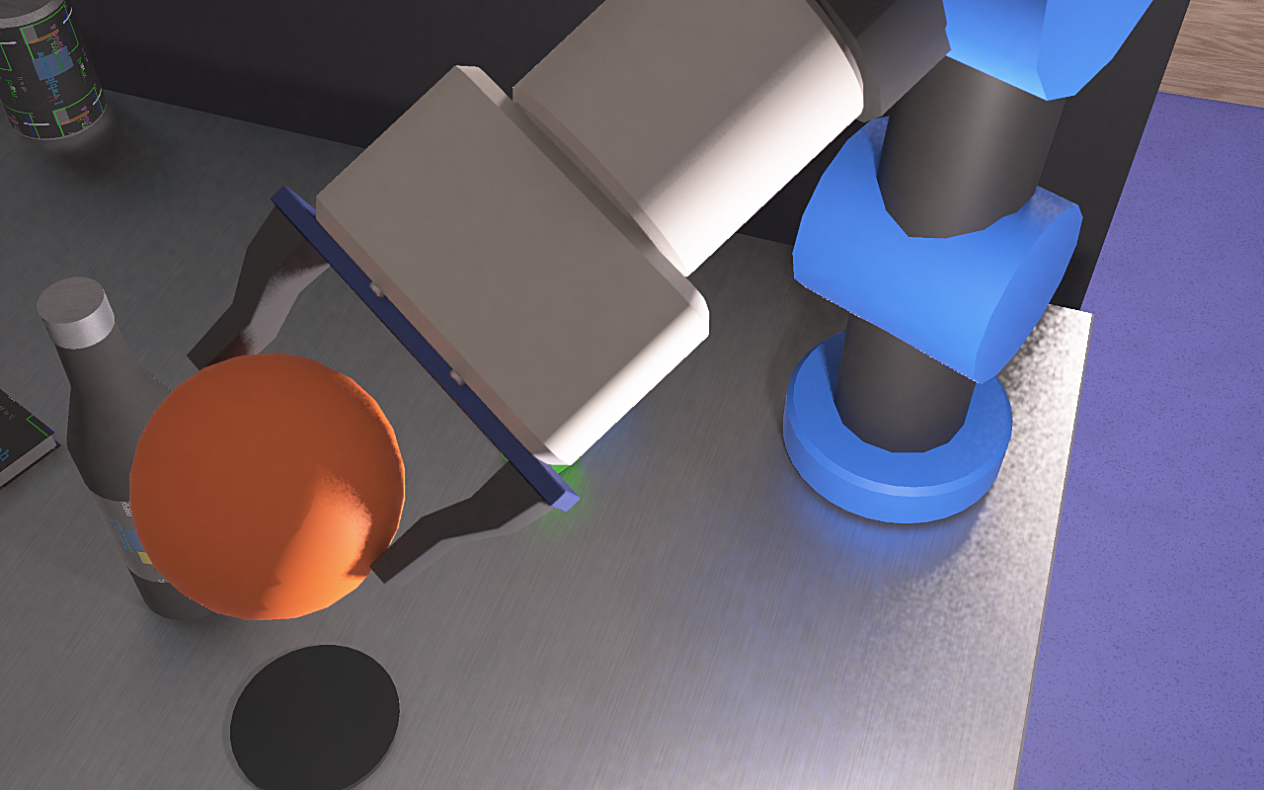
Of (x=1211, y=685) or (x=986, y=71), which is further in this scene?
(x=1211, y=685)

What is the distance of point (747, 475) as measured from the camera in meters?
0.853

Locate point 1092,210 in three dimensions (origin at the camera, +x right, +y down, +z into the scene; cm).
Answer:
(37.0, -14.8, 110.1)

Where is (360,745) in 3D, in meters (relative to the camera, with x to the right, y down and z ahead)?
(-0.145, 0.187, 0.731)

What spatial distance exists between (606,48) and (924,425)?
48.7cm

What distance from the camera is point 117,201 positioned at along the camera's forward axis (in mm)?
1019

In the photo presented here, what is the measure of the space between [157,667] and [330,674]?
0.324ft

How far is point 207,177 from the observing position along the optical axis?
3.401 feet

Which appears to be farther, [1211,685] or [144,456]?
[1211,685]

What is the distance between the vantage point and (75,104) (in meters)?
1.049

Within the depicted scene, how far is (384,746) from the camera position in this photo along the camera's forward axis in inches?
28.77

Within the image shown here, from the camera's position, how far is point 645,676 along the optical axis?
762mm

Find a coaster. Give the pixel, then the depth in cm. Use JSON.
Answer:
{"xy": [315, 720], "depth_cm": 74.0}

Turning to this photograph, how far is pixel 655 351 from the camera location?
36.5 centimetres

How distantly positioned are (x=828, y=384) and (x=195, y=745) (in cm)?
42.4

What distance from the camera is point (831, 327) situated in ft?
3.069

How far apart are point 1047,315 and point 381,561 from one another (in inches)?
26.76

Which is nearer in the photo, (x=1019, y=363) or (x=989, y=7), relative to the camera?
(x=989, y=7)
